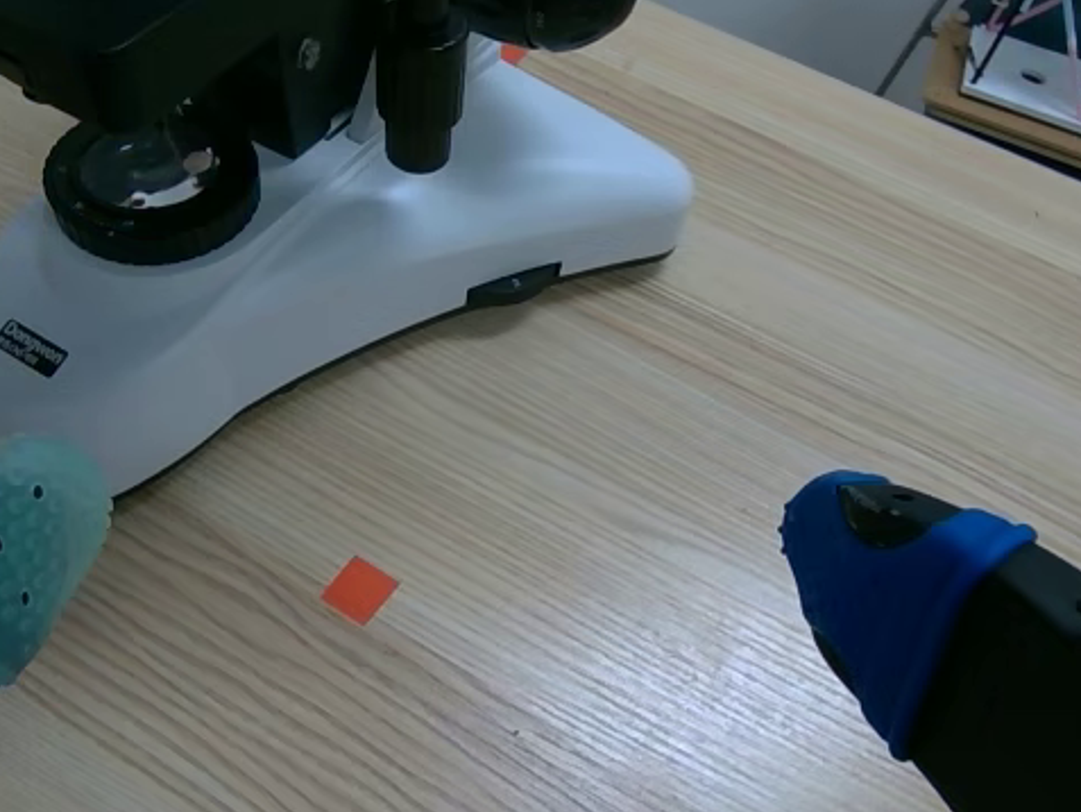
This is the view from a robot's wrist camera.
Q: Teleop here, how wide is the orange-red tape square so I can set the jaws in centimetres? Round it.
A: 2 cm.
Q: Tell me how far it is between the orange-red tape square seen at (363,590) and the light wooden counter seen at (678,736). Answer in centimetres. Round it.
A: 12 cm.
